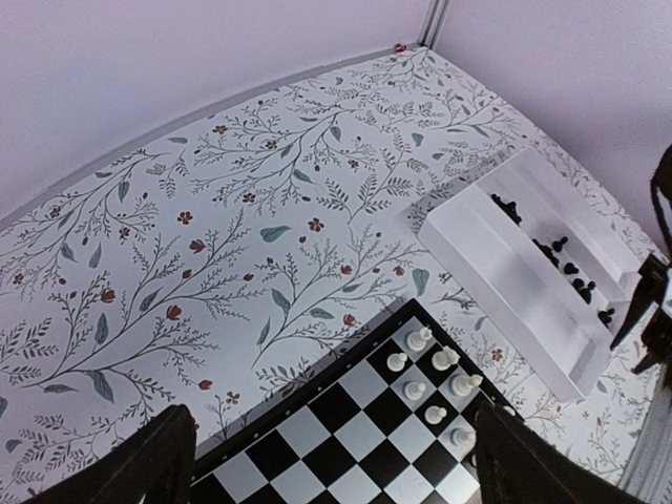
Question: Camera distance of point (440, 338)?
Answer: About 0.316m.

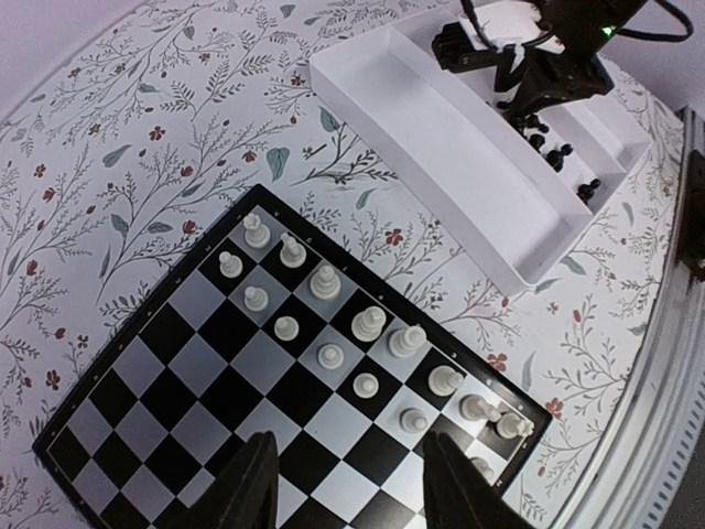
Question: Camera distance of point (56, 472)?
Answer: About 0.190m.

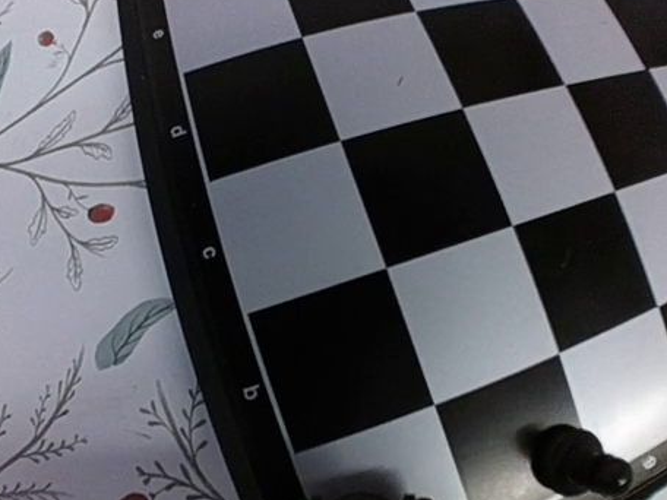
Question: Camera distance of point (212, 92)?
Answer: About 0.116m.

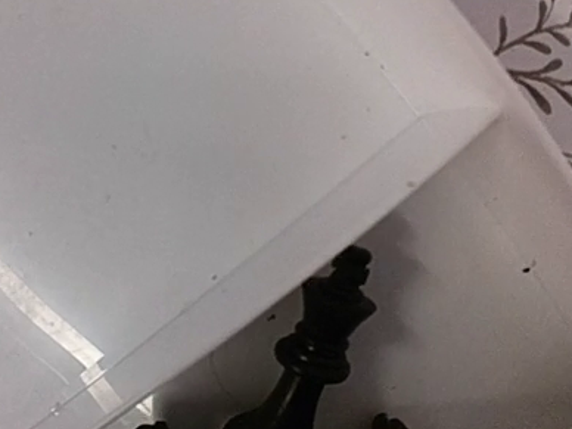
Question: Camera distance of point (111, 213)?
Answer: About 0.090m.

